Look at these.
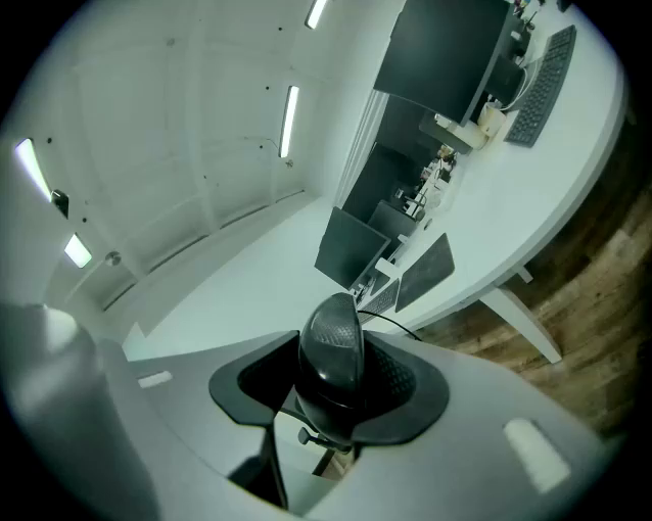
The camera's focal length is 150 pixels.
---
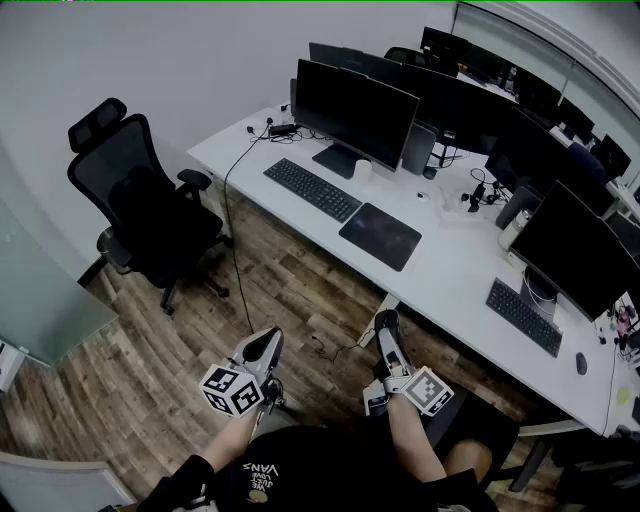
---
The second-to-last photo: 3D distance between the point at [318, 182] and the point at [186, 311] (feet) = 13.0
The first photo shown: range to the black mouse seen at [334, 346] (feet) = 0.3
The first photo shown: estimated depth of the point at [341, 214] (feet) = 2.4
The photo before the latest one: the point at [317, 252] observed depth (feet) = 8.9
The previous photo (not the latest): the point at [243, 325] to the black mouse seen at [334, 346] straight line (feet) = 6.8
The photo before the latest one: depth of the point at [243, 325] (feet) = 5.7
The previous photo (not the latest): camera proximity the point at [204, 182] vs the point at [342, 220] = point at [342, 220]
